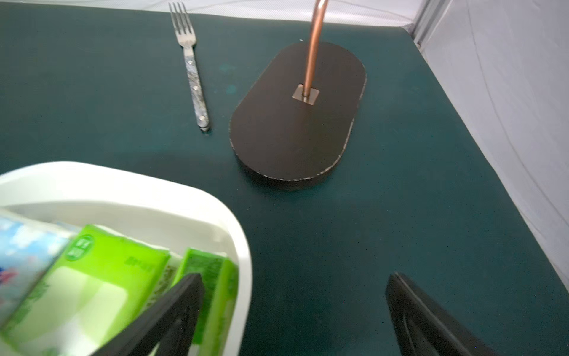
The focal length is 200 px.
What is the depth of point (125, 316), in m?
0.094
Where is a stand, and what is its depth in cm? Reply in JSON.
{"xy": [295, 123], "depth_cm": 22.2}
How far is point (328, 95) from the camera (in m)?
0.246
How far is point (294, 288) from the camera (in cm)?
16.0
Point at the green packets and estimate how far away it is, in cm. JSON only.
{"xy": [101, 278], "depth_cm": 9.9}
